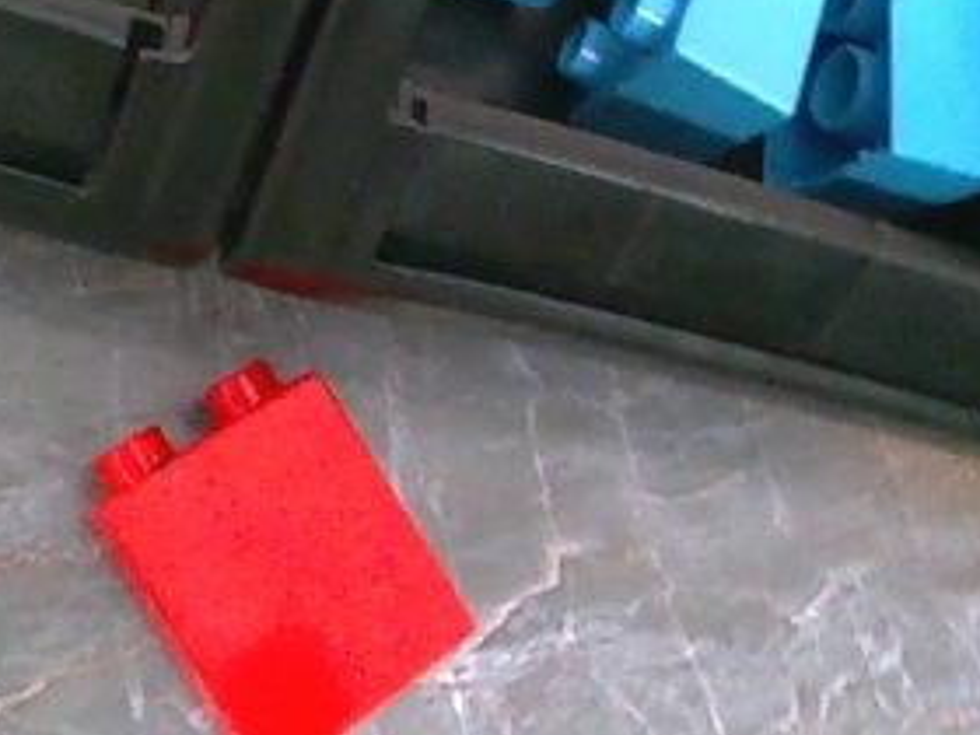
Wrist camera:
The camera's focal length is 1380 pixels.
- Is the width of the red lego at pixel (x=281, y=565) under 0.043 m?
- Yes.
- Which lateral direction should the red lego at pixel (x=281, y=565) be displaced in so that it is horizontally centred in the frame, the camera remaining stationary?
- Right.
